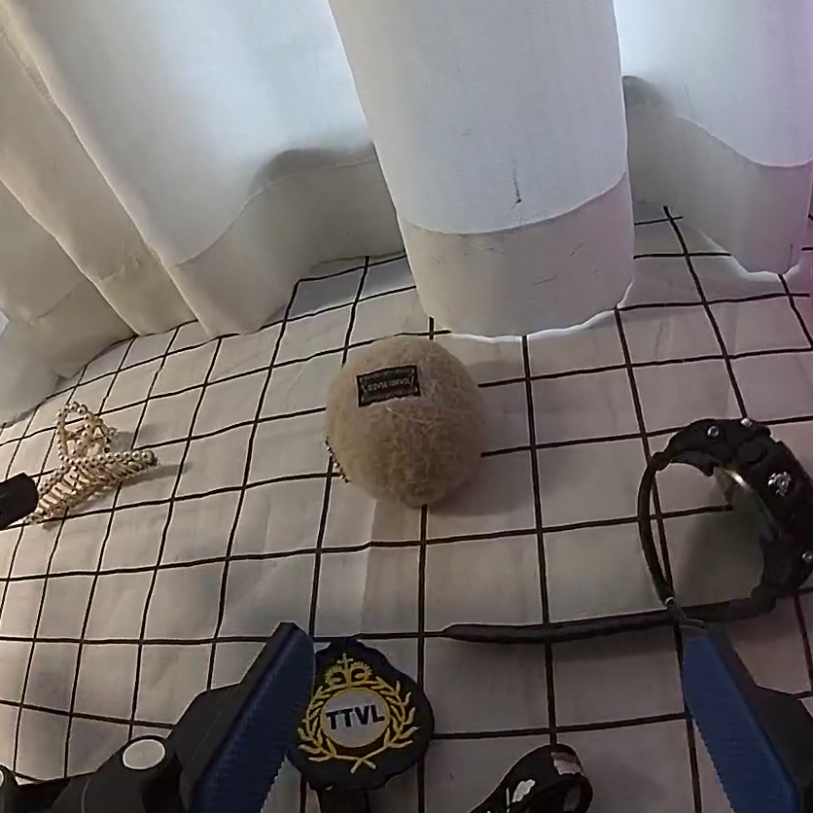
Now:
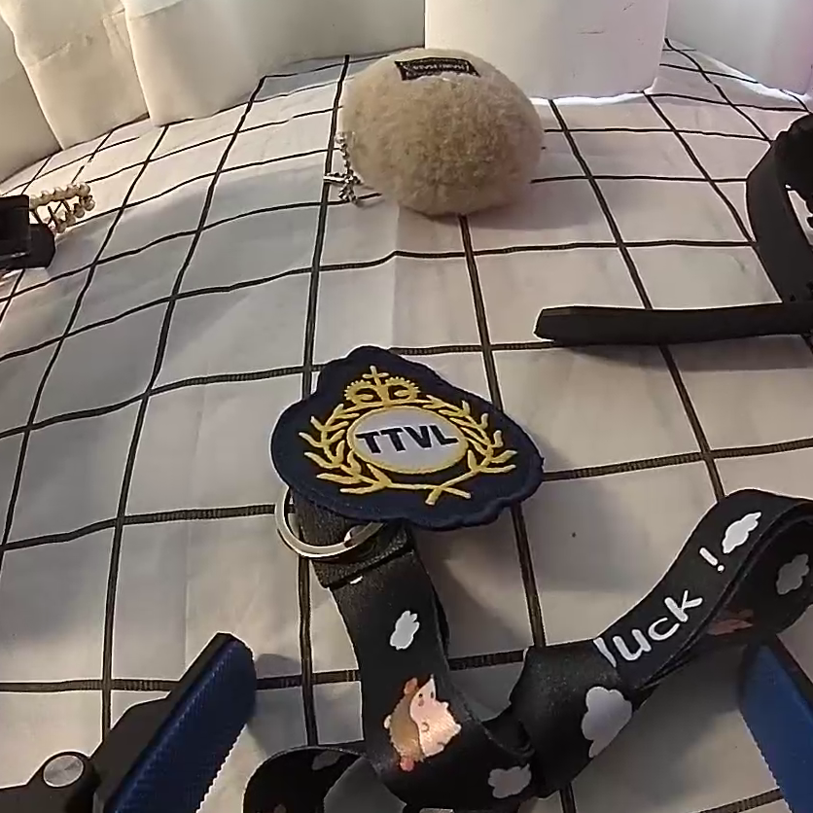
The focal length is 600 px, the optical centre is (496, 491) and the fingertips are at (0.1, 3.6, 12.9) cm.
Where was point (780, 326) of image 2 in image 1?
[634, 630]
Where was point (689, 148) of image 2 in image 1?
[636, 390]
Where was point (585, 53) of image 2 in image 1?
[542, 299]
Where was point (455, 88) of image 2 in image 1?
[395, 419]
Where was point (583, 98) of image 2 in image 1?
[552, 330]
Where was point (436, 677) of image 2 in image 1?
out of view
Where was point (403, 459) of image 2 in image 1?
[348, 734]
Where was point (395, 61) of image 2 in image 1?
[356, 376]
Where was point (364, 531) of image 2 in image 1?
[320, 782]
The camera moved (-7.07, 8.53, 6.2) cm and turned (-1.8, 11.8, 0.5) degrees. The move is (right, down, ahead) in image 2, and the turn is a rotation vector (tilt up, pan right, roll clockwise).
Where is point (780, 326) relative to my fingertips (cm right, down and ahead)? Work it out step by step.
In image 1: (634, 630)
Lens distortion: too large to triangulate
Depth ~ 14.4 cm
Right of the camera ~ 7.6 cm
Down from the camera ~ -4.4 cm
From the fingertips = (right, down, depth) - fingertips = (7.6, -4.4, 14.4) - (0.1, 3.6, 12.9) = (7.5, -8.0, 1.5) cm
Would the fingertips close on that exact spot? no
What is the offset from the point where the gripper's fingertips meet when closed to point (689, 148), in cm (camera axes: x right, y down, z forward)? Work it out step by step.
In image 1: (636, 390)
Lens distortion: too large to triangulate
Depth ~ 20.5 cm
Right of the camera ~ 7.8 cm
Down from the camera ~ -13.9 cm
From the fingertips = (right, down, depth) - fingertips = (7.8, -13.9, 20.5) - (0.1, 3.6, 12.9) = (7.7, -17.5, 7.6) cm
Would the fingertips close on that exact spot? no
